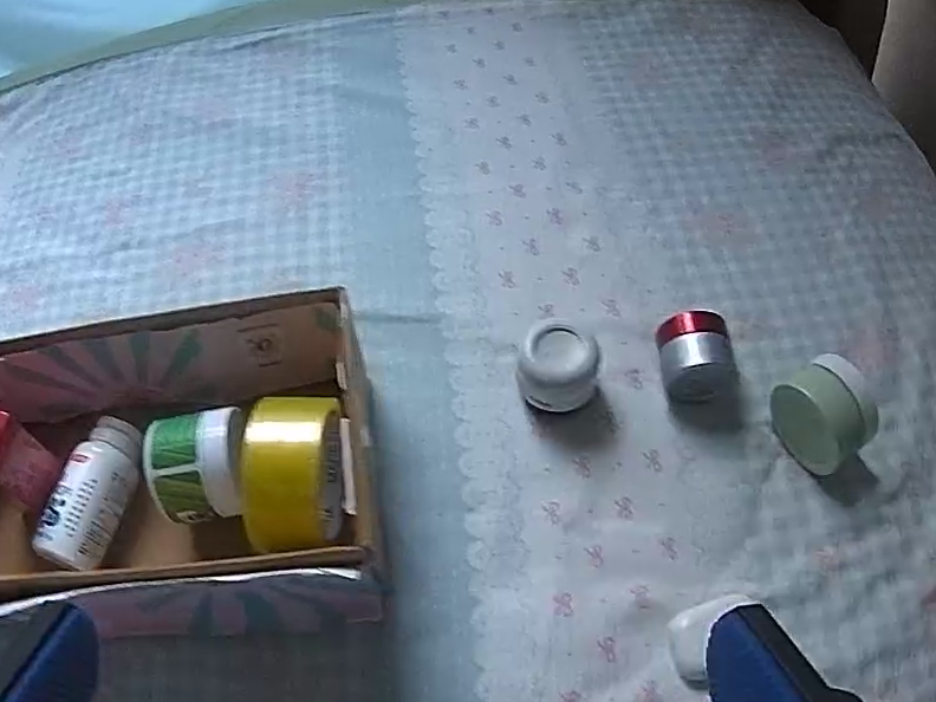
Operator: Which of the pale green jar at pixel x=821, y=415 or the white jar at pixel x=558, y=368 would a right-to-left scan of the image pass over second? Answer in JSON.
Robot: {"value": "the white jar"}
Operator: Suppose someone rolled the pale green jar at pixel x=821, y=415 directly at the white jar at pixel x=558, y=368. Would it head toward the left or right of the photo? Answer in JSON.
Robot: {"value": "left"}
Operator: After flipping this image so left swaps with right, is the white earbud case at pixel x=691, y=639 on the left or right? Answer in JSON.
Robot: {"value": "left"}
